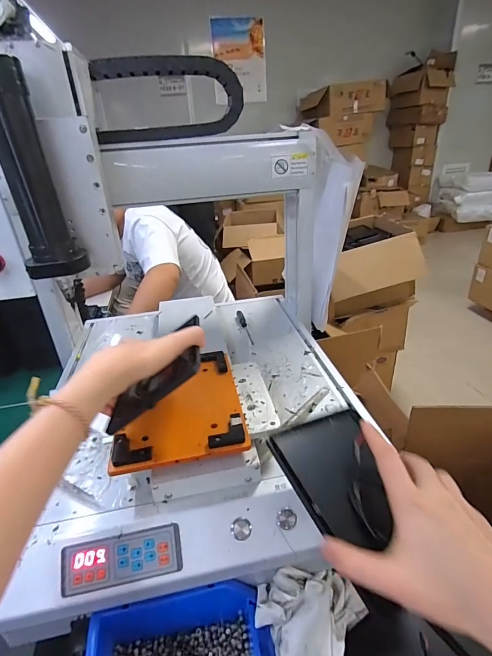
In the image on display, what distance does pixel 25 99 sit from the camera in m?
0.430

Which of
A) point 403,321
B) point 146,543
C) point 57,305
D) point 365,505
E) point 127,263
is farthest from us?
point 403,321

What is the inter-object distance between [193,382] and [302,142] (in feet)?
1.492

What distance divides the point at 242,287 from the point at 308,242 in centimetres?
122.4

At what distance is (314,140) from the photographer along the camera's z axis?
632 millimetres

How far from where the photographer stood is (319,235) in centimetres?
69.8

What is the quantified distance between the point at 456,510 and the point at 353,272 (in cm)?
143.0

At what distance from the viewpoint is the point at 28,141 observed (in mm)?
442

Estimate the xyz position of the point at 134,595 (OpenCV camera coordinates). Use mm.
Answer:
(-111, 266, 361)

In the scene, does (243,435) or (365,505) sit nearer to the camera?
(365,505)

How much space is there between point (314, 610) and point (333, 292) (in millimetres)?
1388

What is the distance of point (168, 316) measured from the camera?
2.494ft

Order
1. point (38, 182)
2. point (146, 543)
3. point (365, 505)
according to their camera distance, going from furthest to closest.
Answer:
point (38, 182), point (146, 543), point (365, 505)

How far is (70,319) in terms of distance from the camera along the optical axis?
0.780 metres

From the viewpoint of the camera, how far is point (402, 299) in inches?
67.41

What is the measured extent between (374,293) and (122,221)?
1083mm

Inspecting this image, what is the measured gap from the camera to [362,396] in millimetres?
1100

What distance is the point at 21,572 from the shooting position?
0.353 metres

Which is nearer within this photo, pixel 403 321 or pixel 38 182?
pixel 38 182

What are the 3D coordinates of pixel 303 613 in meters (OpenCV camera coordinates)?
(0.059, 0.295, 0.374)

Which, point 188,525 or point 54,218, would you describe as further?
point 54,218

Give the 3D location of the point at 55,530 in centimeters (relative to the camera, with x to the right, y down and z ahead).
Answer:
(-19.8, 21.1, 37.7)

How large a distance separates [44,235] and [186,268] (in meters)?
0.820
